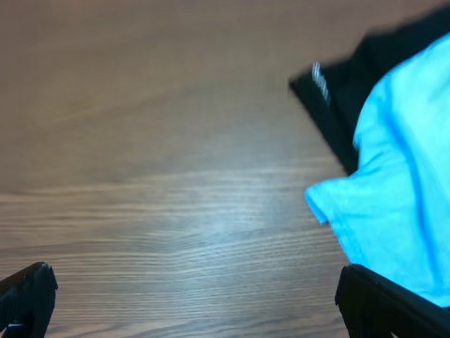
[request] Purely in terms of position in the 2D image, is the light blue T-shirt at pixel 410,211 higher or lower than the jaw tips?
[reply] Higher.
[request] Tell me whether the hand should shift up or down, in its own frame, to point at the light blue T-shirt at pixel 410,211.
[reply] Down.
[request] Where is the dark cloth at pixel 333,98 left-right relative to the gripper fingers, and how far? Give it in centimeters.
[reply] 15.8 cm to the right.
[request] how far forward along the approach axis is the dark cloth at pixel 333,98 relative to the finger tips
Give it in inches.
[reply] 11.2 in.
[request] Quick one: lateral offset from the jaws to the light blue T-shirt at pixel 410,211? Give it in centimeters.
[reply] 21.9 cm to the right.
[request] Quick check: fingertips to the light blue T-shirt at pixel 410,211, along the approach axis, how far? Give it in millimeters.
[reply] 193 mm.
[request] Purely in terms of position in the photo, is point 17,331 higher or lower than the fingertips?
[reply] Lower.
